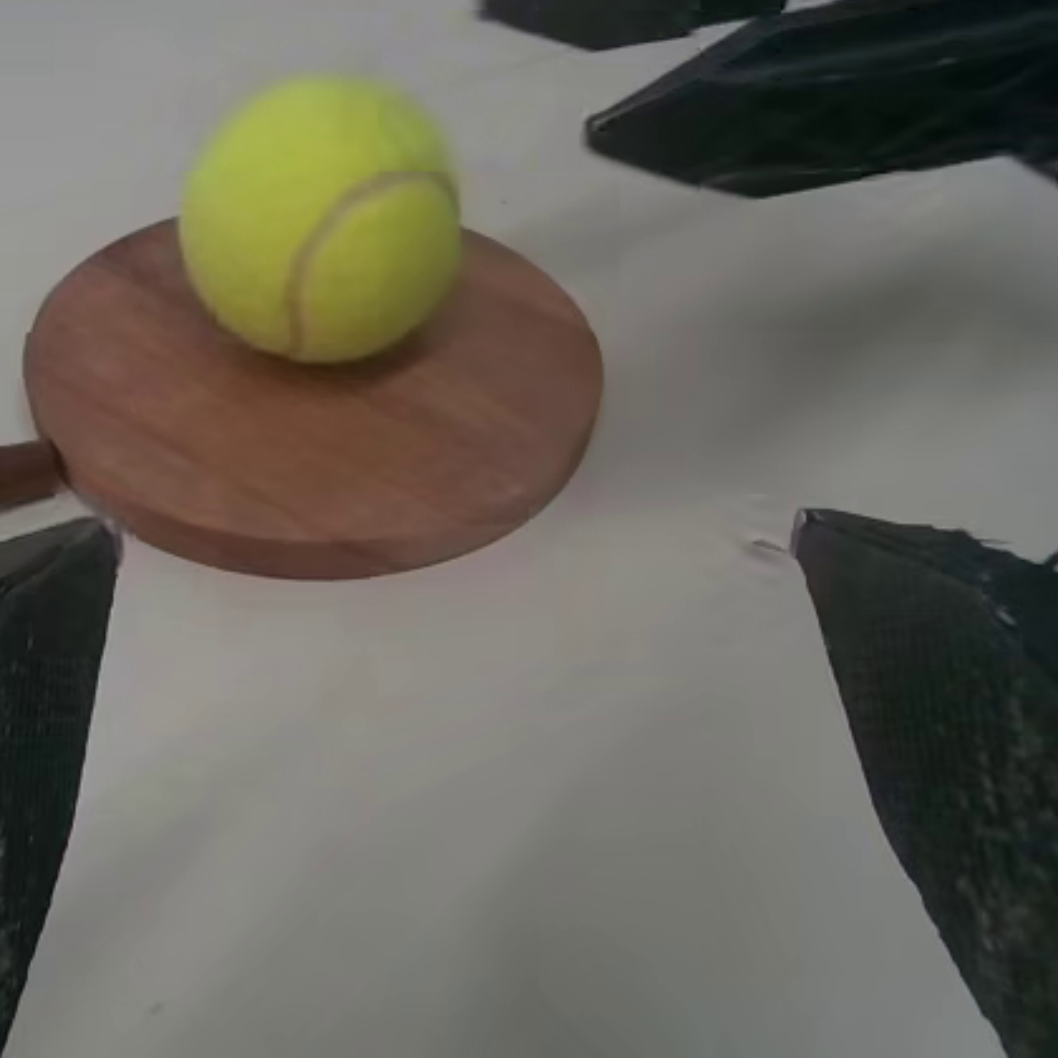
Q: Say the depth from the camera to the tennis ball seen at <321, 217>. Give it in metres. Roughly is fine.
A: About 0.21 metres from the camera.
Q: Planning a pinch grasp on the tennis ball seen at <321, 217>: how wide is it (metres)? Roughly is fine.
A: Close to 0.06 metres.
